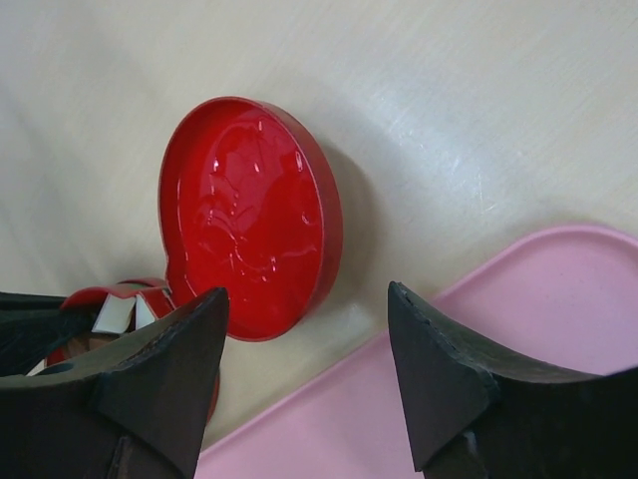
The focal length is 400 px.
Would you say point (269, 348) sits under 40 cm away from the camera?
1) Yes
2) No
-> 1
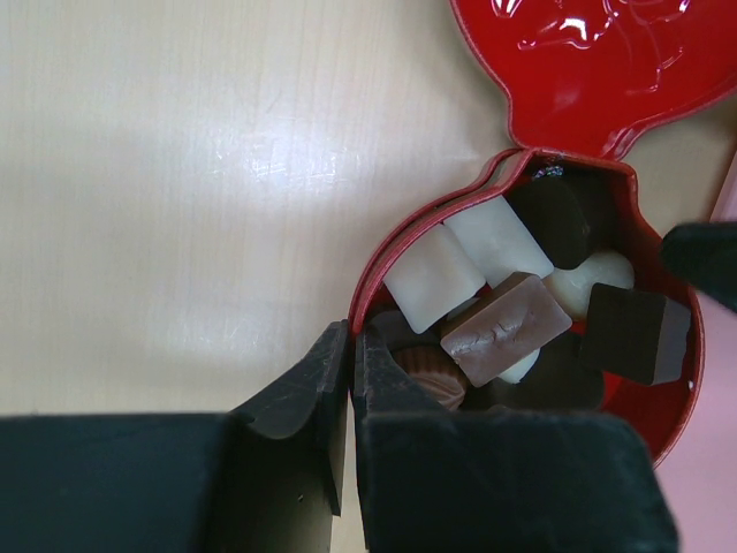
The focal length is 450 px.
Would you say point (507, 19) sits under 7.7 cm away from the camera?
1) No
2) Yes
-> 1
